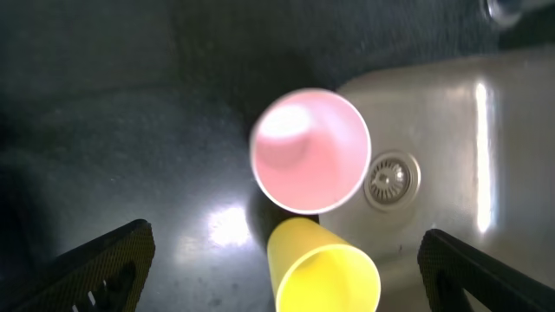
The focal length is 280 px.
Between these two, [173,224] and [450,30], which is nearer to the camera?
[173,224]

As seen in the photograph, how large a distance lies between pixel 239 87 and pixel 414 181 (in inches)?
8.20

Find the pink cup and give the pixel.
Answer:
(310, 149)

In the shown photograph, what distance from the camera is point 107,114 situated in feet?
0.702

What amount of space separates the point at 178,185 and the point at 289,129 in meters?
0.105

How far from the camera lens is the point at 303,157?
244mm

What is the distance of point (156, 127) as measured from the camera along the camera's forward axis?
0.225m

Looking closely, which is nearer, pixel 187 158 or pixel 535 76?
pixel 187 158

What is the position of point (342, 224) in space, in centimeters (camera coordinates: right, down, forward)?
(7.2, 6.7, 28.0)

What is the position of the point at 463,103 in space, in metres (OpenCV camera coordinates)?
(0.210, -0.058, 0.304)

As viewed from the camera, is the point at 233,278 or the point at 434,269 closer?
the point at 434,269

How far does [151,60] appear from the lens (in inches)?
8.61

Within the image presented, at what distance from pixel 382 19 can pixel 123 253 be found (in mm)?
284

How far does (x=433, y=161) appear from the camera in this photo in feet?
0.995

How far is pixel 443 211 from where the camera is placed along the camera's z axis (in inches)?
12.27

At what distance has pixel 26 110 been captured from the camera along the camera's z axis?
0.198m

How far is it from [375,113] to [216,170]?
0.535 ft

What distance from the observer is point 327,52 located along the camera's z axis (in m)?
0.256
